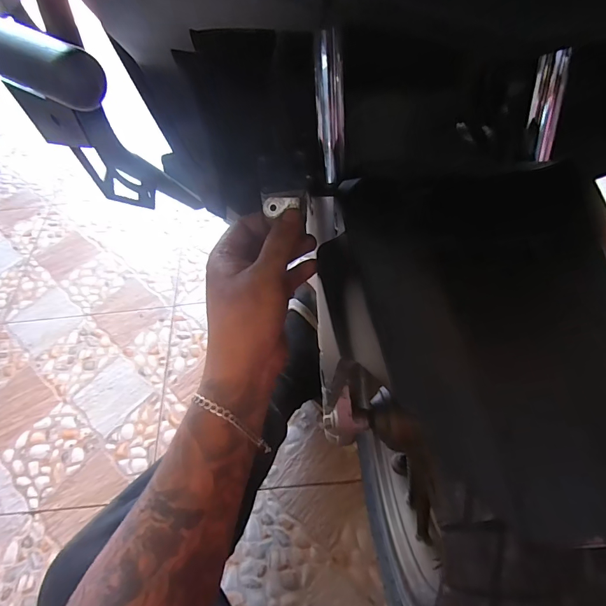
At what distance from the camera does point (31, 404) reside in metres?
0.780

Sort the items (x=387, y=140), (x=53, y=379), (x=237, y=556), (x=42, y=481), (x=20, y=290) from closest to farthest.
1. (x=387, y=140)
2. (x=237, y=556)
3. (x=42, y=481)
4. (x=53, y=379)
5. (x=20, y=290)

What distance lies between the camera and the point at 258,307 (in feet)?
0.859

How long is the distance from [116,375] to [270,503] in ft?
1.339

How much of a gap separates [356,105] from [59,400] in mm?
784

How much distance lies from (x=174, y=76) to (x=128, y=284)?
2.412ft

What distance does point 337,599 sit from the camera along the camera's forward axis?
1.907 ft

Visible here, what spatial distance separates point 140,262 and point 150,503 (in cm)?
80.1

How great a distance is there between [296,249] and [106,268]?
2.637ft

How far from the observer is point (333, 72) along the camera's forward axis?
298 mm

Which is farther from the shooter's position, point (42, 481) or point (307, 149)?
point (42, 481)

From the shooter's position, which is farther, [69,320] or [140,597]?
[69,320]

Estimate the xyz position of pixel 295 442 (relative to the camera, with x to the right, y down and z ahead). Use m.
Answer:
(-0.015, 0.258, 0.713)

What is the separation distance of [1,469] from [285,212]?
790mm

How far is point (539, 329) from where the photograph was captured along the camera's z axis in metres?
0.224

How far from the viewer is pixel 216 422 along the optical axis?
0.250 metres

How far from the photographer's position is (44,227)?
3.469 feet

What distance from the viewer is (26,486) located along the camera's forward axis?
700 mm

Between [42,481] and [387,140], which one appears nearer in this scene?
[387,140]

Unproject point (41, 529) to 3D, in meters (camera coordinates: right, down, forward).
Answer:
(-0.445, 0.387, 0.658)

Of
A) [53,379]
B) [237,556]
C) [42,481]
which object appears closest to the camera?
[237,556]

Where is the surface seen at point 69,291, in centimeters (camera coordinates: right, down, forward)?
(-56.3, -2.8, 92.9)

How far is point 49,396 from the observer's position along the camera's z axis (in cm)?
79.1
